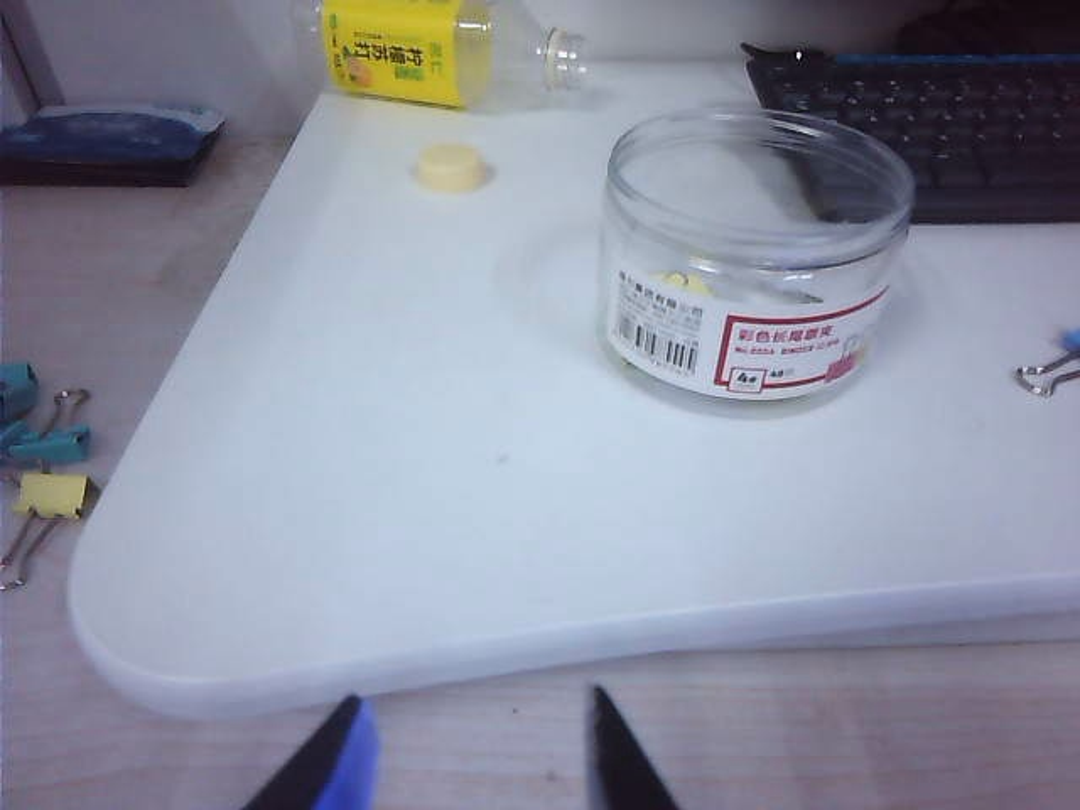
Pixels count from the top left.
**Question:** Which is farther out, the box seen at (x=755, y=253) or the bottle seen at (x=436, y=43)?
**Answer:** bottle

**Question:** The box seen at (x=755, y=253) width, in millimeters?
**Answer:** 90

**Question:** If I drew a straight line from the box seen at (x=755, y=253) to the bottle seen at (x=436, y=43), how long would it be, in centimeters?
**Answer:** 28.8

